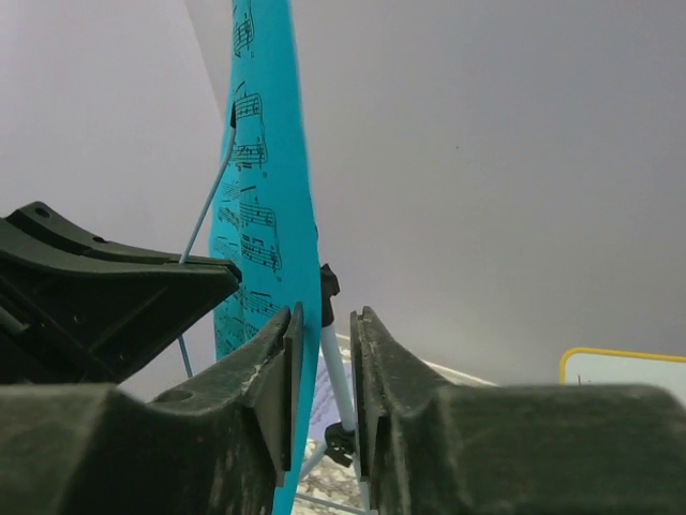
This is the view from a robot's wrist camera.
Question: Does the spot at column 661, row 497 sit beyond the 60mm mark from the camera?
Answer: no

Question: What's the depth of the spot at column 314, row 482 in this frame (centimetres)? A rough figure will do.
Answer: 73cm

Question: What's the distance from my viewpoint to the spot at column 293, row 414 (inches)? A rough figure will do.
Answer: 5in

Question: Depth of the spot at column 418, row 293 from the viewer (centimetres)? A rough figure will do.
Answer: 86cm

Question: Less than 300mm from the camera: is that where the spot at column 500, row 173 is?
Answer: no

